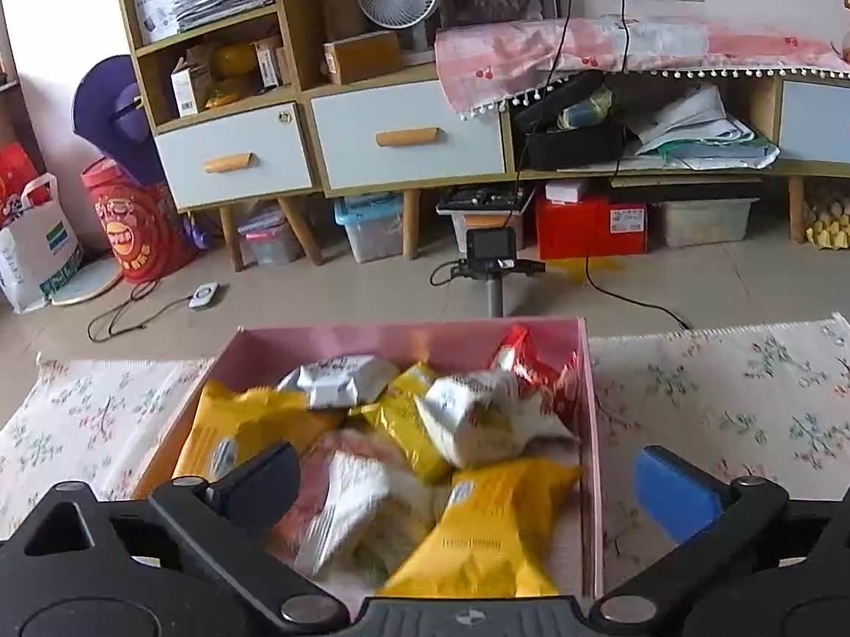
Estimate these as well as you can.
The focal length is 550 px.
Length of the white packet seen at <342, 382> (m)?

0.074 meters

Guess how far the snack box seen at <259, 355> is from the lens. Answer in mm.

382 millimeters

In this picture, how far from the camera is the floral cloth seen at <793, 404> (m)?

0.314 meters

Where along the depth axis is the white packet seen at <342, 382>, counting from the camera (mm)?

331 millimeters

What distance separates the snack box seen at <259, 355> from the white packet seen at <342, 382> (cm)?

9.3 centimeters

